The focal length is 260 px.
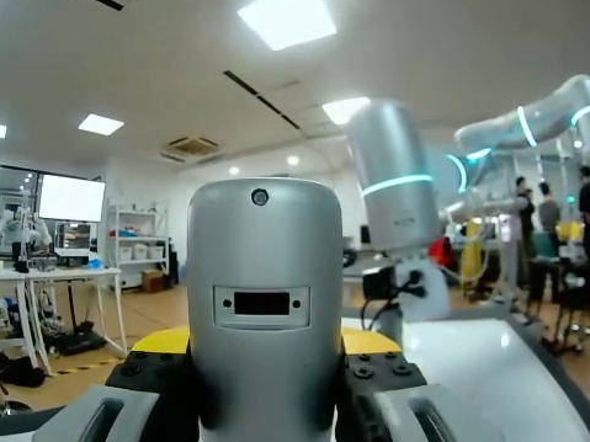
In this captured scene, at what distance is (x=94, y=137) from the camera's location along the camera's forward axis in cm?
309.2

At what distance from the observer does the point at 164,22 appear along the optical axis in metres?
1.450

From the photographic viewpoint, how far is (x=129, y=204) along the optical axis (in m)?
4.222

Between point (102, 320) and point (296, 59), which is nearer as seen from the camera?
point (102, 320)

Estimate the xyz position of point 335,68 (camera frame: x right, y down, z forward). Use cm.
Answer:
(45.1, -156.6, 234.3)

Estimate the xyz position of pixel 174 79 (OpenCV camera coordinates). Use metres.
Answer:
(-1.255, -1.520, 2.268)

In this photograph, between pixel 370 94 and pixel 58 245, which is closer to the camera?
pixel 58 245

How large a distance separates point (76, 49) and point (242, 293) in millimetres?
2825

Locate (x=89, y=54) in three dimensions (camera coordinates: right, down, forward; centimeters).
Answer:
(-188.5, -158.1, 148.7)

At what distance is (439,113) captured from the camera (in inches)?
122.64

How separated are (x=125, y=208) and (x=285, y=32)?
3.977m

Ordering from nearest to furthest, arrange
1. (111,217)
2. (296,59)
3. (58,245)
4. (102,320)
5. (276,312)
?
(276,312), (58,245), (102,320), (296,59), (111,217)

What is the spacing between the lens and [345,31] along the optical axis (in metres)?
1.783

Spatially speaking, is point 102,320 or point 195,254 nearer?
point 195,254

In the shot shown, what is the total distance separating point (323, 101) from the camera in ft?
9.954

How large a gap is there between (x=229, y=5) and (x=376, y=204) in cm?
203.7

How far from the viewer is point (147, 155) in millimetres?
4304

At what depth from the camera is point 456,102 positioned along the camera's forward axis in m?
2.750

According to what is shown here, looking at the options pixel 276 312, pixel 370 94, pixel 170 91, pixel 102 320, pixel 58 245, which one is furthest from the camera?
pixel 370 94

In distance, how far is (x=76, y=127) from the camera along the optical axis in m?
2.672

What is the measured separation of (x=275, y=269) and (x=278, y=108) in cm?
345.9

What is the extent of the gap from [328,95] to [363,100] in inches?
18.62

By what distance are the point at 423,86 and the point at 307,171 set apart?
10.370 ft
